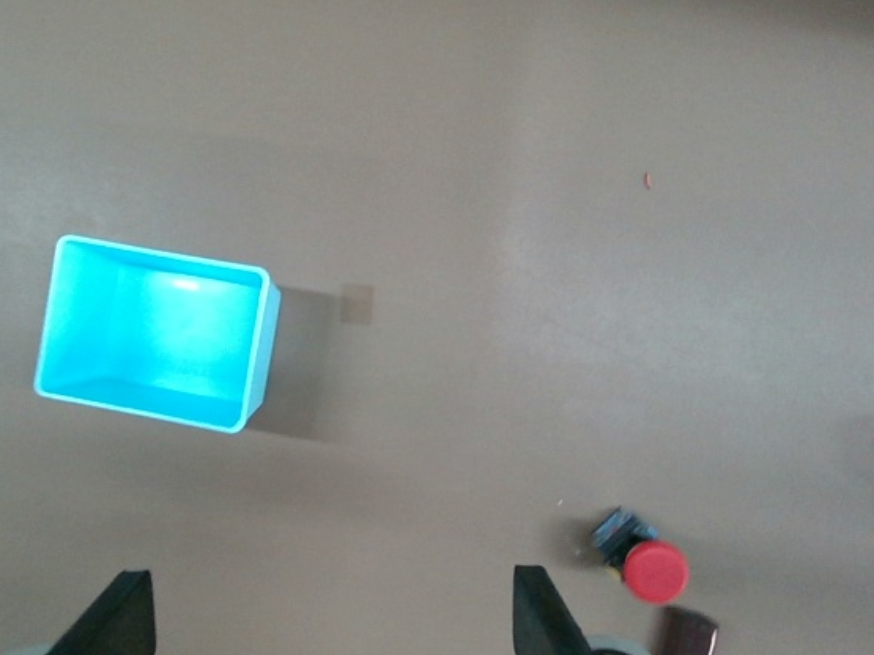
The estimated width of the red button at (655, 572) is 4.0 cm.
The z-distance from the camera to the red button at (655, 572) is 38.0 cm.
